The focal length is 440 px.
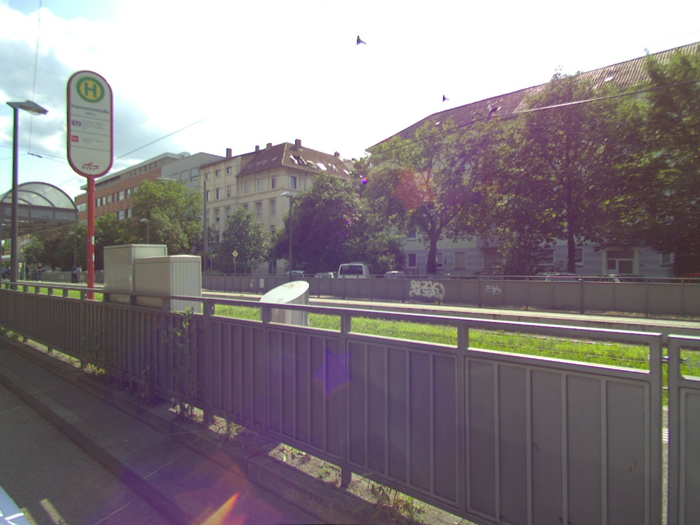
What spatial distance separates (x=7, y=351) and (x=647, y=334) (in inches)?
465

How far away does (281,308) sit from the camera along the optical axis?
16300 millimetres

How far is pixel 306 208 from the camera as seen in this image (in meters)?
34.9

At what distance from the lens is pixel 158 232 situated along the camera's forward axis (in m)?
45.1

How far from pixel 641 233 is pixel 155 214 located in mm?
43212

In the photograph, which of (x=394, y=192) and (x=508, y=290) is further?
(x=394, y=192)

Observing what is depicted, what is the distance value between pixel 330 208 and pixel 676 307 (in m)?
25.7

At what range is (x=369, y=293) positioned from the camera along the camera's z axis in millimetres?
16776

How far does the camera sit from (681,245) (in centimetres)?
2062

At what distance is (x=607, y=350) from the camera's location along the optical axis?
26.0ft

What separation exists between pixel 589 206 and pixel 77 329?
87.6 ft

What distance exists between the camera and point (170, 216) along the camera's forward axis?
1970 inches

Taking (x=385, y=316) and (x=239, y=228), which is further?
(x=239, y=228)

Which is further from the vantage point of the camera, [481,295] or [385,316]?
[481,295]

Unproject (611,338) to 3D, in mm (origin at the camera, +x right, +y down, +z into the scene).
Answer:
(5468, 1551, 9506)

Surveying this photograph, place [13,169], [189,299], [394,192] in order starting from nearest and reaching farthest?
1. [189,299]
2. [13,169]
3. [394,192]

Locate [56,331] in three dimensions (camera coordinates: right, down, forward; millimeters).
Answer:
(-4063, 928, 5821)

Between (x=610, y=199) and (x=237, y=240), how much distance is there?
87.6 feet

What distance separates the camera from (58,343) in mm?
5893

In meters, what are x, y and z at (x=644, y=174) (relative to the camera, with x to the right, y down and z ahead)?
(12.54, -3.67, 19.42)

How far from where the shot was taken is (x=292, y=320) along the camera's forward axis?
1283 cm

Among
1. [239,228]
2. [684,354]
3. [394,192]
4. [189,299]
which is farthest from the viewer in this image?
[239,228]

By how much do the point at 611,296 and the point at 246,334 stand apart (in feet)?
30.6
